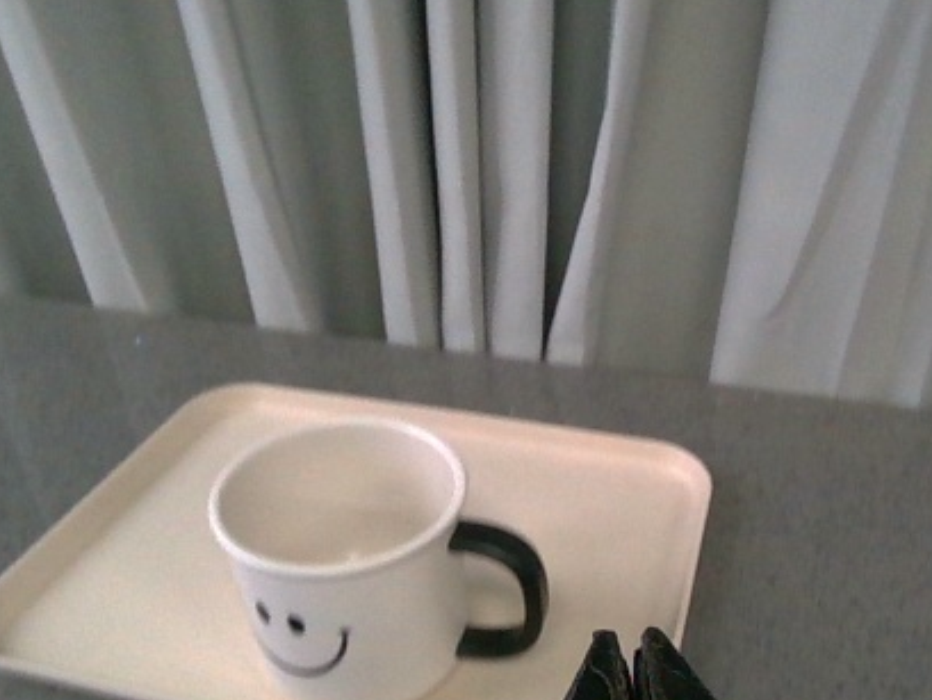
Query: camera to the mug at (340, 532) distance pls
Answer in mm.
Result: 392 millimetres
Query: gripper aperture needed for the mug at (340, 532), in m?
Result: 0.084 metres
